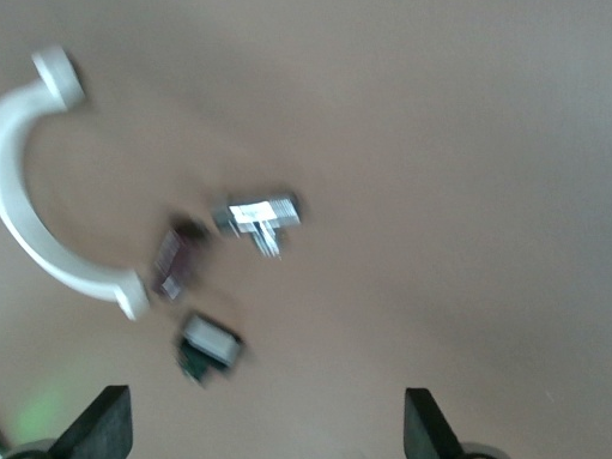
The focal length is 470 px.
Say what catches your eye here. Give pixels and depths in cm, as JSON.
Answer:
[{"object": "white curved clip", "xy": [6, 177], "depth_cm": 35.0}]

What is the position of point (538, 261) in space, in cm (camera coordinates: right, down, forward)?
(15.8, 2.2, 31.6)

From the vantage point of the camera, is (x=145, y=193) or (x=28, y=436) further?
(x=28, y=436)

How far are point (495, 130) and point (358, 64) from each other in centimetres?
9.2

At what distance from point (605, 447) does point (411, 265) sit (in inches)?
9.19

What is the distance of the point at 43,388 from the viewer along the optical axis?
47.9 centimetres

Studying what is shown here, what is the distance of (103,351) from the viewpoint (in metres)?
0.436

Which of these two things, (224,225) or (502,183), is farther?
(224,225)

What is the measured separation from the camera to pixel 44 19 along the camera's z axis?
0.302m

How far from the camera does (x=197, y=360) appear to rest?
0.382 metres

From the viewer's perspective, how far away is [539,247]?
31.2 cm

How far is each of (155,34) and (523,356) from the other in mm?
348

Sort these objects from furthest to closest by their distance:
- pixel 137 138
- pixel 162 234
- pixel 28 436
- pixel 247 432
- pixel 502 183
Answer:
1. pixel 28 436
2. pixel 247 432
3. pixel 162 234
4. pixel 137 138
5. pixel 502 183

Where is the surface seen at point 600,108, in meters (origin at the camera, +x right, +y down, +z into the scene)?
(0.169, -0.069, 0.268)

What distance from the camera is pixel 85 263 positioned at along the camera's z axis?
39.0 centimetres

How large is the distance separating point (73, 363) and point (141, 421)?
92mm

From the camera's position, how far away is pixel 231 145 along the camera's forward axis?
318mm

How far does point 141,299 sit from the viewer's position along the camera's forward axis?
0.387 meters
